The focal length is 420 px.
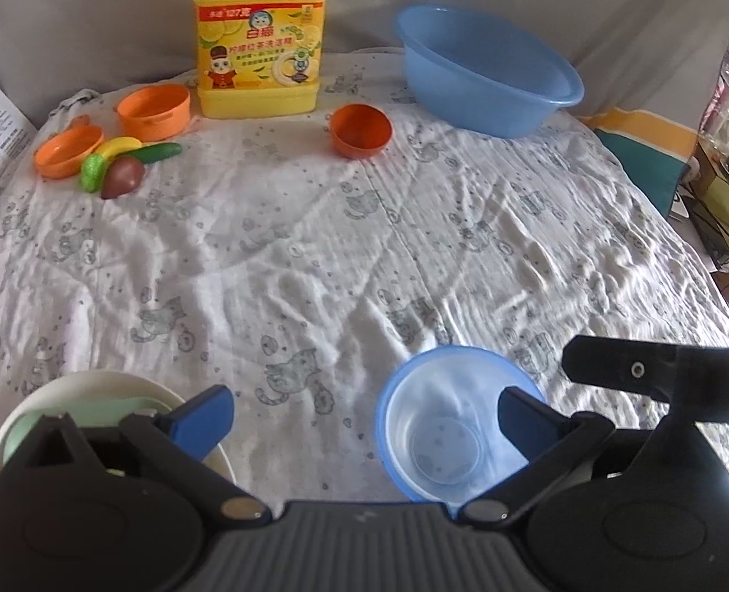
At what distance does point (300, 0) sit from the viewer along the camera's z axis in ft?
1.180

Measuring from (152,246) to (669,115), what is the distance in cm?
75.5

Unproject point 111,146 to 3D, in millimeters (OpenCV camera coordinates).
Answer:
(-276, -162, 369)

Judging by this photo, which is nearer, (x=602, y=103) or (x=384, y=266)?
(x=384, y=266)

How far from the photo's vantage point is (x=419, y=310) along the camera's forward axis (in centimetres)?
31.5

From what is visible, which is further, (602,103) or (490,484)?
(602,103)

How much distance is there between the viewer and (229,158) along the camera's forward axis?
1.318ft

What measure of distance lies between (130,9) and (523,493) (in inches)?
26.59

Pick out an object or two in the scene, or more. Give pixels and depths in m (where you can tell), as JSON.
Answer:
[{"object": "orange cup", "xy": [155, 111]}, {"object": "clear blue bowl", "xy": [449, 422]}, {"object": "big blue basin", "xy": [488, 79]}, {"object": "white plate", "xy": [87, 386], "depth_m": 0.223}, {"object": "orange dish", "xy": [67, 149], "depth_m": 0.387}, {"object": "orange bowl", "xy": [361, 130], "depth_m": 0.430}]

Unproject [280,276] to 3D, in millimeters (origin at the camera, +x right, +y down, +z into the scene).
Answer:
(-65, -15, 317)

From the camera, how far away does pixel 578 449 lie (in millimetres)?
79

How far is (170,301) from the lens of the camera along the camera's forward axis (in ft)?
0.953

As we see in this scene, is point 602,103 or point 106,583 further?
point 602,103

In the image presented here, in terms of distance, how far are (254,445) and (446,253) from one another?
22.6cm

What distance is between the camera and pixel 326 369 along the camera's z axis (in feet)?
0.901

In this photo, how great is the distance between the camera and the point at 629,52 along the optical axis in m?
0.539

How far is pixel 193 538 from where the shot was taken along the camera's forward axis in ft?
0.168

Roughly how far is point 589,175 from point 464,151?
0.590ft
